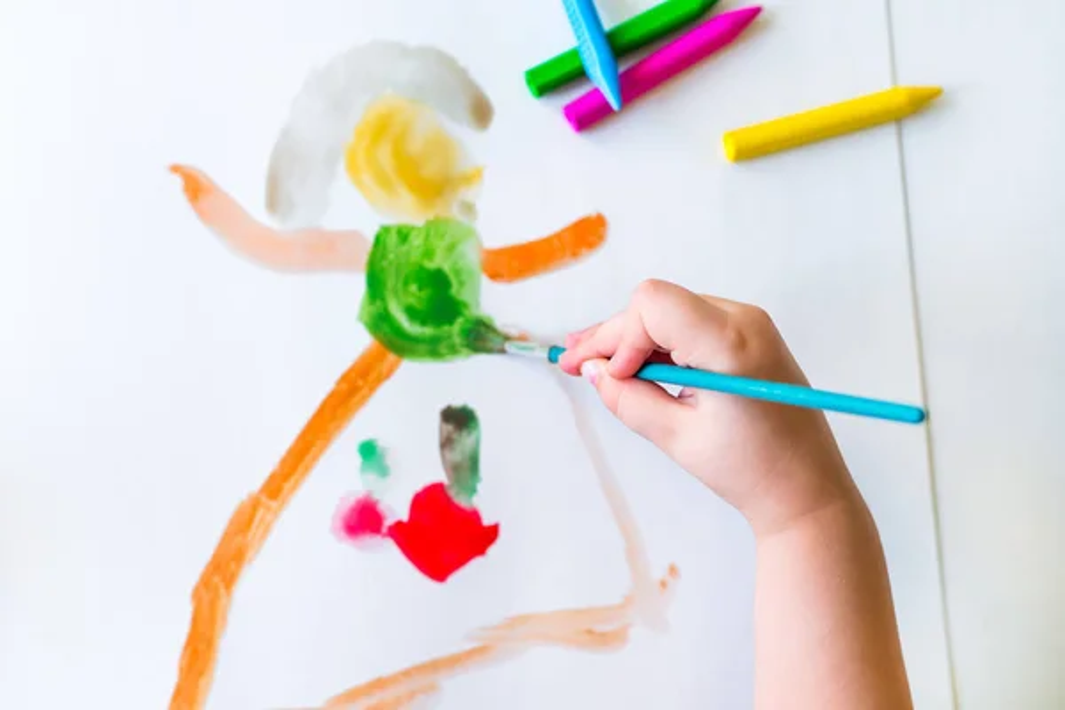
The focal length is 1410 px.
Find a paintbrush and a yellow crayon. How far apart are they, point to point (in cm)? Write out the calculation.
Paintbrush: pixel (746, 387), depth ~ 46.1 cm
Yellow crayon: pixel (826, 121), depth ~ 57.5 cm
Gap across the image ~ 11.7 cm
Depth gap = 57.5 - 46.1 = 11.4 cm
Total distance = sqrt(gap across the image**2 + depth gap**2) = sqrt(11.7**2 + 11.4**2) = 16.3 cm
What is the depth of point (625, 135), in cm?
57.7
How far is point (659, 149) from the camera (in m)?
0.576
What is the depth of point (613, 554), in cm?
55.4
